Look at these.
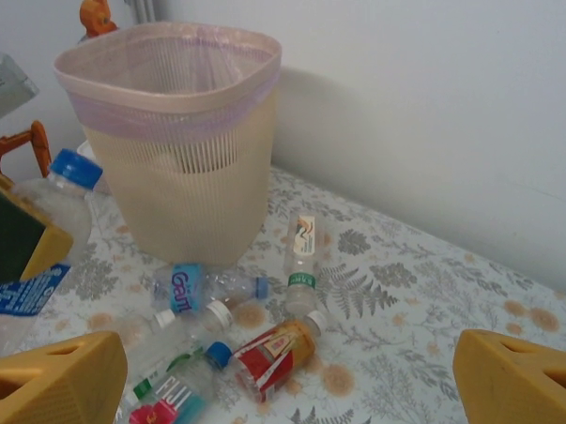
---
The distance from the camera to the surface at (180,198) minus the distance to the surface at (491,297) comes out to -9.1 centimeters.
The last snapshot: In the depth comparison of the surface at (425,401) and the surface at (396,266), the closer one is the surface at (425,401).
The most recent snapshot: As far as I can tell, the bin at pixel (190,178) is 44.5 centimeters from the camera.
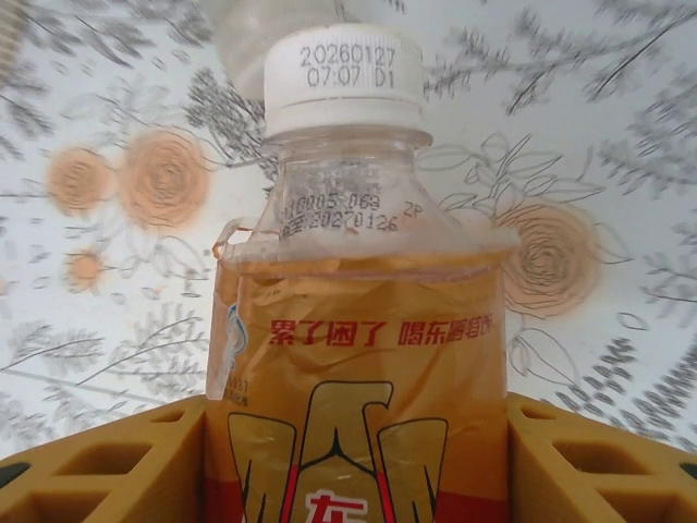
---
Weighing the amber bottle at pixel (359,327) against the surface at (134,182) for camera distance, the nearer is the amber bottle at pixel (359,327).
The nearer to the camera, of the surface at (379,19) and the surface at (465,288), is the surface at (465,288).
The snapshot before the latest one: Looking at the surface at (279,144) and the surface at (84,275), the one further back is the surface at (279,144).
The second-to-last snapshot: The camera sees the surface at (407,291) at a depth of 56.8 centimeters.
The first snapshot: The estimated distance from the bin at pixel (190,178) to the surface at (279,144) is 43.7 centimeters.
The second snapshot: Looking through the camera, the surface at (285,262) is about 6.1 centimeters away.
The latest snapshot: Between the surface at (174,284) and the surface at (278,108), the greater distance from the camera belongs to the surface at (174,284).
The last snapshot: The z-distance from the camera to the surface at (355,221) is 6.3 centimeters.
